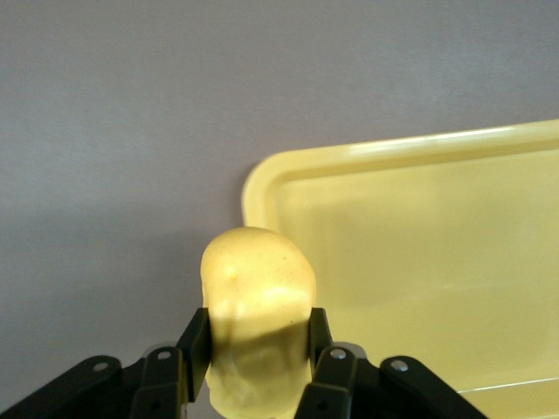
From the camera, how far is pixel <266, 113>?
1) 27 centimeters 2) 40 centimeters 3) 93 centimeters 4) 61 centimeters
1

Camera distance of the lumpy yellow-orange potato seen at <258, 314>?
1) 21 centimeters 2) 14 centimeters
2

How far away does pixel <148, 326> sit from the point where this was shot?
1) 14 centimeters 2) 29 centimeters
2

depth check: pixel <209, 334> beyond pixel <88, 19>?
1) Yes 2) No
2

